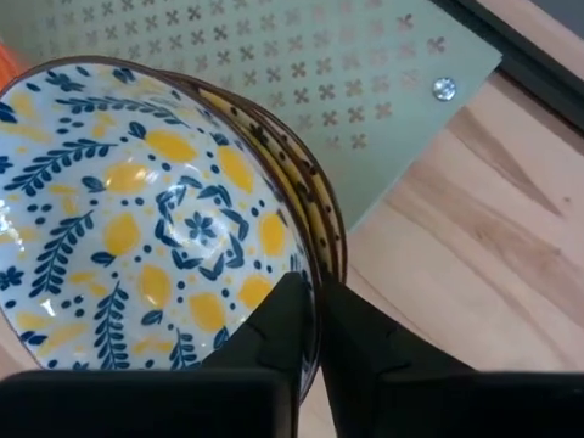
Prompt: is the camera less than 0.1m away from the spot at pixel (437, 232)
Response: no

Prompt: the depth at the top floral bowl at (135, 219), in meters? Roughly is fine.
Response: Its depth is about 0.15m.

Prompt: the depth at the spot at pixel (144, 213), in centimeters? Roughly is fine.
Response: 15cm from the camera.

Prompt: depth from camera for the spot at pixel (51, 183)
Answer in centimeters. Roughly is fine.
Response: The spot at pixel (51, 183) sits about 14cm away.

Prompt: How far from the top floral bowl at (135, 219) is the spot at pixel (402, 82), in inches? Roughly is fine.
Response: About 5in apart.

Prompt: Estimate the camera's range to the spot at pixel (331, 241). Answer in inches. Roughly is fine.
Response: That's 4in.

